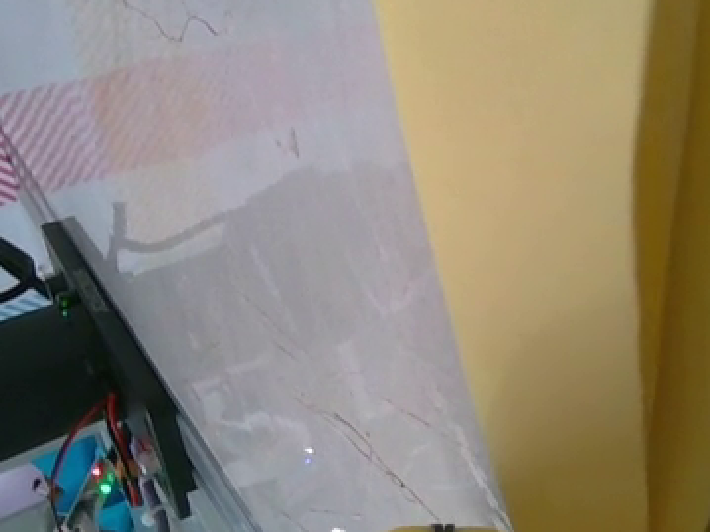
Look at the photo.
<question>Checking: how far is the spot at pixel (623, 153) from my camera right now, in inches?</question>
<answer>Approx. 2.1 in.</answer>
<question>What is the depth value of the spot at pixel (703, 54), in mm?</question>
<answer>Approx. 46 mm.</answer>
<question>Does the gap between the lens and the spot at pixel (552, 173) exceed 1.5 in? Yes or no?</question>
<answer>Yes.</answer>
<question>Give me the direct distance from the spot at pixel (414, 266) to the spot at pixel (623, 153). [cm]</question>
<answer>Approx. 4.2 cm.</answer>
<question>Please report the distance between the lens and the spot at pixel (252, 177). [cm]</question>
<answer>Approx. 13.3 cm.</answer>
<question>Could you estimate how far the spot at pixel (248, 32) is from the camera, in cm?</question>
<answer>Approx. 11.3 cm.</answer>
